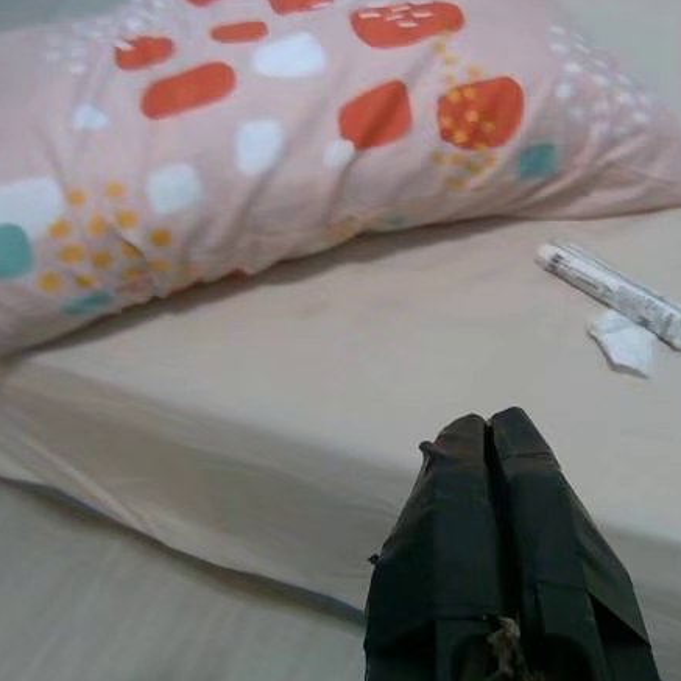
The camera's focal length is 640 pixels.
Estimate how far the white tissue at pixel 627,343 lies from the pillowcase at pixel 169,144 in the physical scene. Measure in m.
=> 0.380 metres
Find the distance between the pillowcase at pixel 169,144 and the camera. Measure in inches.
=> 19.0 inches
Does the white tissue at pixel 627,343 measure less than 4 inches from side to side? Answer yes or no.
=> yes
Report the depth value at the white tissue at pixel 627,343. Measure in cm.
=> 48.4 centimetres
